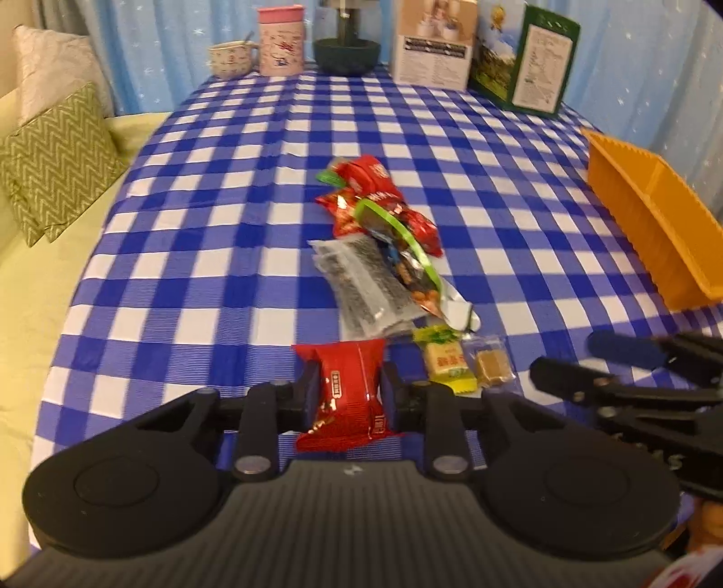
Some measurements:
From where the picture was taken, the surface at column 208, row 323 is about 20.4 centimetres away.
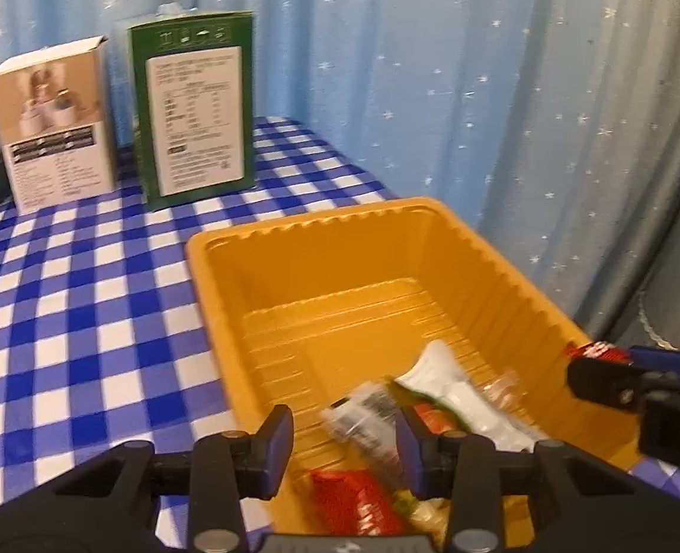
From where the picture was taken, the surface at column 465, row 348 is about 32.3 centimetres away.
